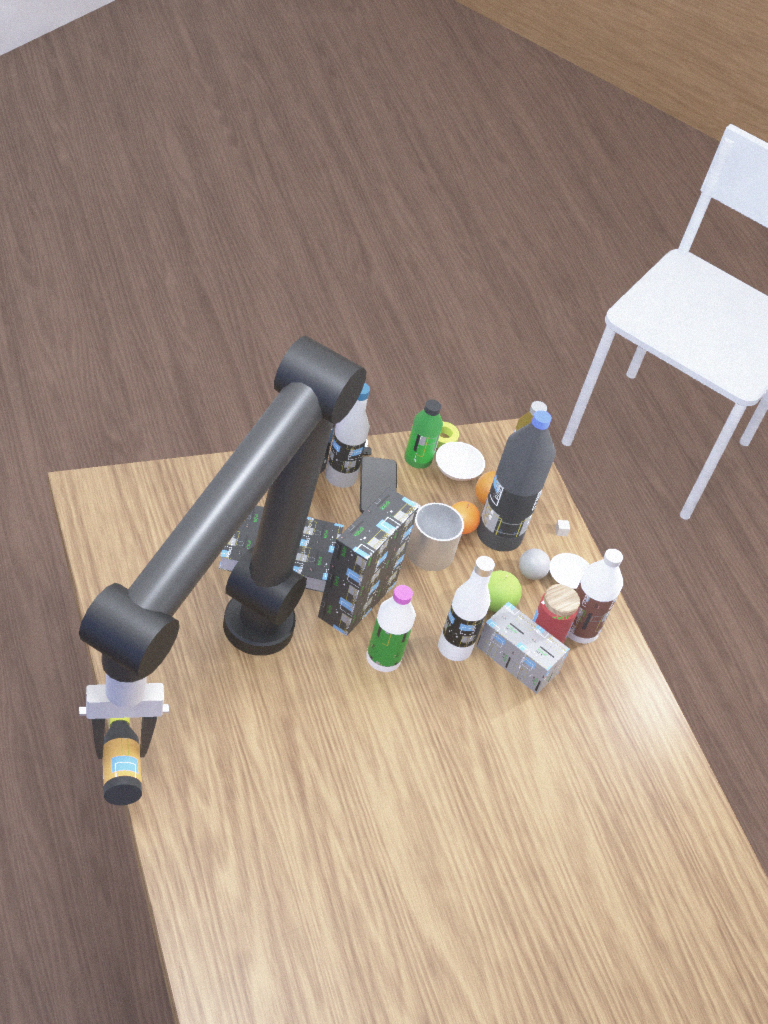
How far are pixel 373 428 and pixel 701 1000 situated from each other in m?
2.059

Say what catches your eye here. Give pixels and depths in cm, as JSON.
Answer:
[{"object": "bottle", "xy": [424, 436], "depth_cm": 272.4}, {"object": "box", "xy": [367, 560], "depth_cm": 234.7}]

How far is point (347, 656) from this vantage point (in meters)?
2.471

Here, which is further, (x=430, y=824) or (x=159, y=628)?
(x=430, y=824)

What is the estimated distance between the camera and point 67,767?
3.105 metres

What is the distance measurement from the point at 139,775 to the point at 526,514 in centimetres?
86.5

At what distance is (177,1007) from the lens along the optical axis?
2029mm

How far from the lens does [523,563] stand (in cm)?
262.6

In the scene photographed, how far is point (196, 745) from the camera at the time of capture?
230.7cm

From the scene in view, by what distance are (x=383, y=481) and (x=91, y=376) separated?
1.404m

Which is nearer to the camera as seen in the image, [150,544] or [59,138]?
[150,544]

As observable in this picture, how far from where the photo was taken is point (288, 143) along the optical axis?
4.709 meters

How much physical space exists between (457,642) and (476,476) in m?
0.417

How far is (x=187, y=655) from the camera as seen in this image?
95.08 inches

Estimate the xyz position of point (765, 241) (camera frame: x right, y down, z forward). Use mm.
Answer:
(1259, -892, 4824)

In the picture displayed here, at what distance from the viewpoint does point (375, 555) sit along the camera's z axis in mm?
2372

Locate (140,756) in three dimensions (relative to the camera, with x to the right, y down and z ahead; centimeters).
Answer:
(-36.3, 36.4, 217.8)
